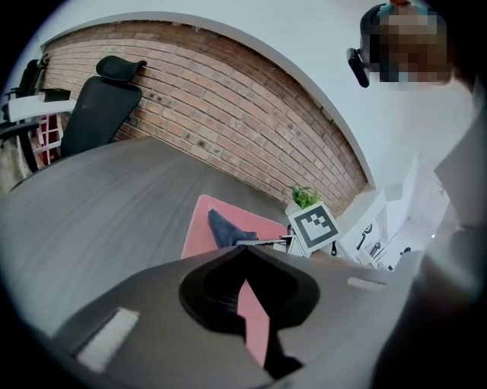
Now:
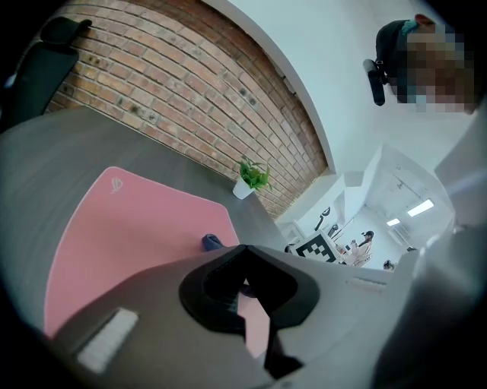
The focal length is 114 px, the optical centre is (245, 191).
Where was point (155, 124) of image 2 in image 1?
[220, 156]
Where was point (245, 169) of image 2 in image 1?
[296, 193]
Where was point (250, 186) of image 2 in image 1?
[302, 207]
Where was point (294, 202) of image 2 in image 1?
[337, 220]
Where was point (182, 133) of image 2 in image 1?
[242, 164]
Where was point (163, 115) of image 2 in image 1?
[226, 149]
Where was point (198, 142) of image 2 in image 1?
[255, 170]
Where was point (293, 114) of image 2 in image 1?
[332, 139]
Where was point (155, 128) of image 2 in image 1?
[220, 159]
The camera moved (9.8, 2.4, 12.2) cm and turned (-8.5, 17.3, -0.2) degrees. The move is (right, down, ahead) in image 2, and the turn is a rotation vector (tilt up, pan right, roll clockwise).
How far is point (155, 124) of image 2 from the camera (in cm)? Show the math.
Same point in image 1: (220, 156)
Lens distortion: too large to triangulate
Depth ~ 40.8 cm
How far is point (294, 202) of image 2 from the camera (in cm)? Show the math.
Same point in image 1: (337, 220)
Lens distortion: too large to triangulate
Depth ~ 128.4 cm
